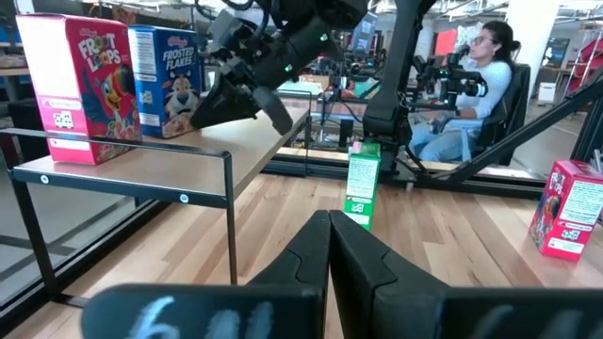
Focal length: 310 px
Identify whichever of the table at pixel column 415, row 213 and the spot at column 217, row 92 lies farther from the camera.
the table at pixel column 415, row 213
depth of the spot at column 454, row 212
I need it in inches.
approximately 21.2 inches
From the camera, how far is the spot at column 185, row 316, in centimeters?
approximately 3.5 centimeters
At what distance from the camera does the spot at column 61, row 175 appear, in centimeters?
approximately 25.4 centimeters
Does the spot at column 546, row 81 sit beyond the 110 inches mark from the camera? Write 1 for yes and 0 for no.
1
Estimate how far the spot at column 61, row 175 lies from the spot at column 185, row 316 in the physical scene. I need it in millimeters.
approximately 290 millimeters
